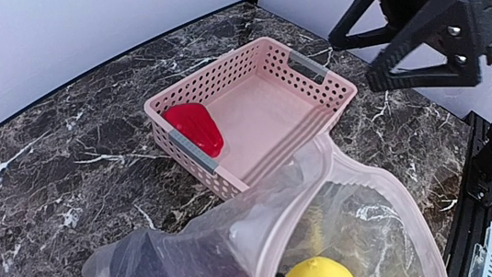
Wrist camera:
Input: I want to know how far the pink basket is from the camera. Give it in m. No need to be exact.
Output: 0.57 m
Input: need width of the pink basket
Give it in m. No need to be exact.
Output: 0.20 m
